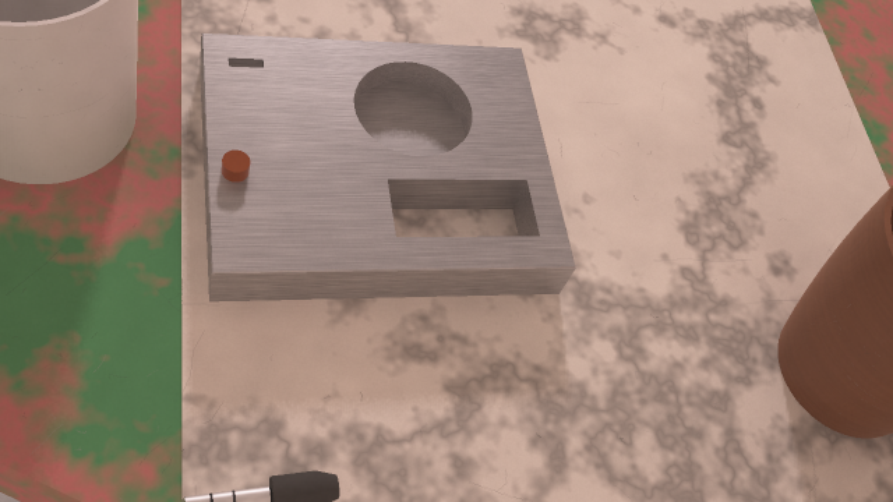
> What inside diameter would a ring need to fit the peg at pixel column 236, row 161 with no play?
11 millimeters
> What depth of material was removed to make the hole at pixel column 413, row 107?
14 millimeters
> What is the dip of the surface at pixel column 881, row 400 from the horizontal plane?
83°
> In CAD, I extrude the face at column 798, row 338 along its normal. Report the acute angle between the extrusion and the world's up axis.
81°
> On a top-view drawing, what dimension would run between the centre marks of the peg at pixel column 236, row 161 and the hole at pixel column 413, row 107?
84 millimeters
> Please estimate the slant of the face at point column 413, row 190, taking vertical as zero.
0°
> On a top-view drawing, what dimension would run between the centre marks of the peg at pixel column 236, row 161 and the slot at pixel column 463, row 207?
92 millimeters
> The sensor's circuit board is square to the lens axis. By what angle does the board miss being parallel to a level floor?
35°
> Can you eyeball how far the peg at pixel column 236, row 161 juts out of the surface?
7 millimeters
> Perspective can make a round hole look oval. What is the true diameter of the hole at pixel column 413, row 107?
52 millimeters
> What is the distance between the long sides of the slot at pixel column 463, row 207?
28 millimeters
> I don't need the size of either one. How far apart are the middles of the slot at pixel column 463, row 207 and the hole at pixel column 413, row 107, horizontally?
53 millimeters
